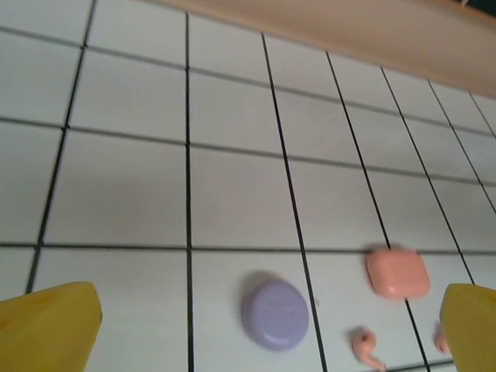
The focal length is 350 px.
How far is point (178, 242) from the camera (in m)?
0.265
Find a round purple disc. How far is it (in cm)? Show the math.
Position in the image: (275, 313)
Edge pixels: (253, 292), (300, 339)
Apparent size = √((300 − 253)² + (339 − 292)²) = 66 px
True size ≈ 4.7 cm
Distance = focal length × true size ÷ apparent size = 350 × 4.7 ÷ 66 = 24.9 cm
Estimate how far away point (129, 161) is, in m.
0.285
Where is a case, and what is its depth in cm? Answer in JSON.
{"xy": [396, 272], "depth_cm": 30.5}
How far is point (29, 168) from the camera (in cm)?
25.2
